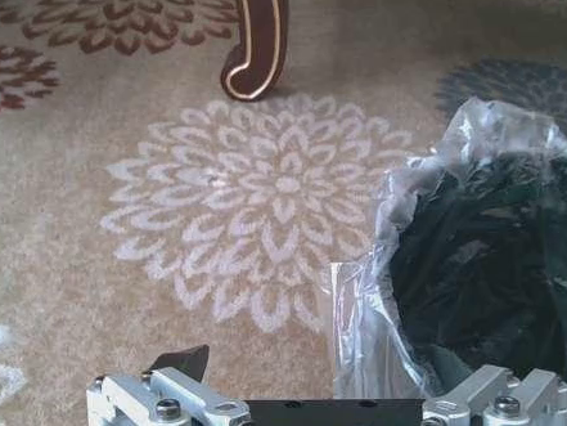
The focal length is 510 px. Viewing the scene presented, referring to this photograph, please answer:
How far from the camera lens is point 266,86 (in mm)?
777

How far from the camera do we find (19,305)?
50.2 centimetres

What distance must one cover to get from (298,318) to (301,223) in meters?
0.136

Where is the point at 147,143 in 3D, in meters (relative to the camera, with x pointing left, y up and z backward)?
(0.185, 0.094, -0.701)

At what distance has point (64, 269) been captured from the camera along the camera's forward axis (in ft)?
1.763

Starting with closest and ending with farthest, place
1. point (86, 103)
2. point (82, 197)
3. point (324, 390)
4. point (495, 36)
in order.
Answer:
point (324, 390), point (82, 197), point (86, 103), point (495, 36)

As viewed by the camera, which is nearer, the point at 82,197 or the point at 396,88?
the point at 82,197

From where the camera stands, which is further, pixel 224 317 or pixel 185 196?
pixel 185 196

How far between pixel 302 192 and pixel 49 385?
0.359 m

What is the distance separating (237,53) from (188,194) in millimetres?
254

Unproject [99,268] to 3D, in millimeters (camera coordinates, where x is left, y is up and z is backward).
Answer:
(196, -59, -542)

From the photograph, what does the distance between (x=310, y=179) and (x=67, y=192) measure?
302 mm

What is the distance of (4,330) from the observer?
1.577 ft

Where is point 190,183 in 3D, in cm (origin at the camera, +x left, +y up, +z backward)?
(11.7, 3.7, -64.9)

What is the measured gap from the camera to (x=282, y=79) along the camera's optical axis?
0.846 m

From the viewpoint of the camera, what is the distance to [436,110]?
0.816 meters

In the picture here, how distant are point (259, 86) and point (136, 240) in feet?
1.067

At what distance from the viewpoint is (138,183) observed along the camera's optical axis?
2.105 feet

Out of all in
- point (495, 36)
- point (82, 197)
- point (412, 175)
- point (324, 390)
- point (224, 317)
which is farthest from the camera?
point (495, 36)

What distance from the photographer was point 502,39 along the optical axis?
1.023 metres

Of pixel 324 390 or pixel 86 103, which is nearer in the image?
pixel 324 390

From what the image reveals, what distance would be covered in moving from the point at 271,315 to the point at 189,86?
1.457 feet

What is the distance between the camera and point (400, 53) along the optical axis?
94.5cm
